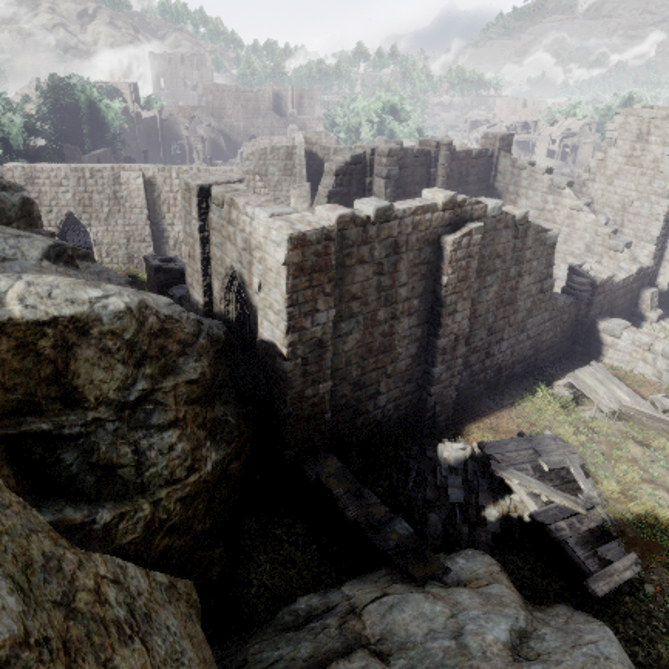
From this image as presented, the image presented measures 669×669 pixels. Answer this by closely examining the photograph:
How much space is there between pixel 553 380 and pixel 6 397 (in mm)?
17556

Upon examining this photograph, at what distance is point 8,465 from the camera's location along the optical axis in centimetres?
678

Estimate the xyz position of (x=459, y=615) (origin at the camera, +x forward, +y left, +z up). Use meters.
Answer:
(9.02, -2.20, -4.86)

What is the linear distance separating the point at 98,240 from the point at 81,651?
99.5 ft

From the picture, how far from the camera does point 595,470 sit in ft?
47.5

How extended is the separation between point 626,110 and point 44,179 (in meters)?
33.4

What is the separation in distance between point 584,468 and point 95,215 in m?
29.4

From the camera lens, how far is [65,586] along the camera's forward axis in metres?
5.28

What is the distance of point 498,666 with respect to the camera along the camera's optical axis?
7.92 metres

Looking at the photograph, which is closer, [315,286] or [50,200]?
[315,286]

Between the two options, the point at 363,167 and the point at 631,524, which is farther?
the point at 363,167

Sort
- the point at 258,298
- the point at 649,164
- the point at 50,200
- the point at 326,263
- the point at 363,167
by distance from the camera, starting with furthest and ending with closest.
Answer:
the point at 50,200 → the point at 649,164 → the point at 363,167 → the point at 258,298 → the point at 326,263

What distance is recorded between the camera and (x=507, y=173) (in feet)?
88.7

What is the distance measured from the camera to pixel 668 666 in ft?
31.6

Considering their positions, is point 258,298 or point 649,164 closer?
point 258,298

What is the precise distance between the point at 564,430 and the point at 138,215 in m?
26.3

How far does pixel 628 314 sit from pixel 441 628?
65.7 ft

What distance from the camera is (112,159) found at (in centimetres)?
5049

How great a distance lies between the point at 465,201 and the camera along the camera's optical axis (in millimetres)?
13236

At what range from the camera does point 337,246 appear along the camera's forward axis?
1122 cm

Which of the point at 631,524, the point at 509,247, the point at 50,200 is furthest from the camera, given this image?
the point at 50,200

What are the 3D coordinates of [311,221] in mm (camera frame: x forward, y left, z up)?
(10620, 501, 2496)

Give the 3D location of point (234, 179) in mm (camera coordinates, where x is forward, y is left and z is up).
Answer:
(13789, 2847, 4435)
